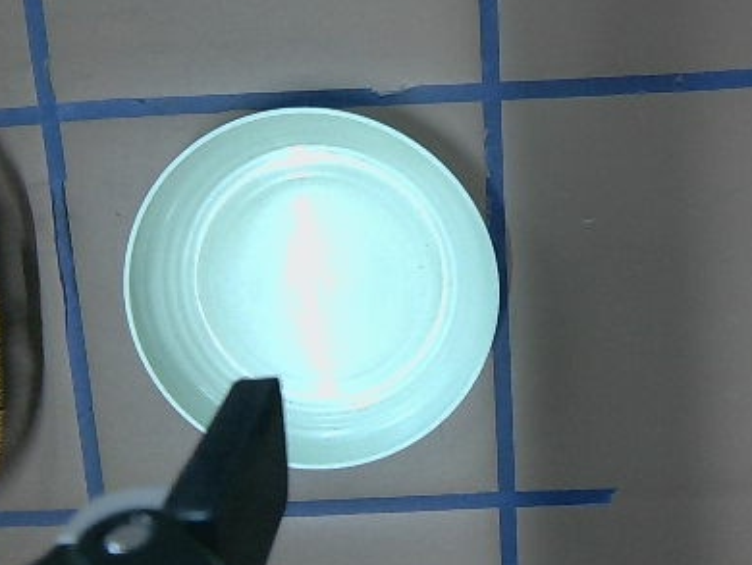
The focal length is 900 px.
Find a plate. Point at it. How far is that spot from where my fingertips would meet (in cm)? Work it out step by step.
Where the fingertips would meet: pixel (552, 401), depth ≈ 15.9 cm
Plate: pixel (311, 253), depth ≈ 49.1 cm
Ahead = object depth − fingertip depth = 49.1 − 15.9 = 33.2 cm
Right of the fingertips ≈ -10.8 cm
Down from the fingertips ≈ 0.0 cm
Straight-line distance = √(ahead² + right² + down²) = √(33.2² + (-10.8)² + 0.0²) = 34.9 cm
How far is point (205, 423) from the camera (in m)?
0.490
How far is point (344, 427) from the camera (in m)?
0.502
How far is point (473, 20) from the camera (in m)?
0.477
